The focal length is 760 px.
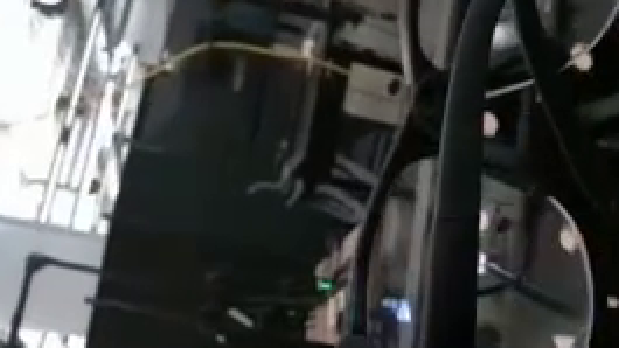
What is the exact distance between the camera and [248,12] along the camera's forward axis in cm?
324.9

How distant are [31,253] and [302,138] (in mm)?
1179

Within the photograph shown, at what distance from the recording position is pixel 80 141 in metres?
3.348

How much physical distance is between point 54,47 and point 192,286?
50.50 inches

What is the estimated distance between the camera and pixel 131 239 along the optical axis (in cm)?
304.8

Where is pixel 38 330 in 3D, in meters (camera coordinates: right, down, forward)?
(-1.051, 0.618, 3.032)

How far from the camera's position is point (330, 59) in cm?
308.8

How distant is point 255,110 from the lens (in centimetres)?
317.7

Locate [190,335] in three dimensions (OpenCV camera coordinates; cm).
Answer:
(-44.3, 61.1, 287.1)

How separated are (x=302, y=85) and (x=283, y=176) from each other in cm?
39.5

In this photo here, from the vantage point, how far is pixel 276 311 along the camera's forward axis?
2.853 m

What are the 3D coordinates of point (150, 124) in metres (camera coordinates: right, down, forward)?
(-0.635, -0.191, 3.203)

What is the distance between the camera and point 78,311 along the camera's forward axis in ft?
9.979

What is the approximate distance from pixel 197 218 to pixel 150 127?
44.1cm

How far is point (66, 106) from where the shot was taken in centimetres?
340.0

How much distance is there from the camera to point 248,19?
3.243m
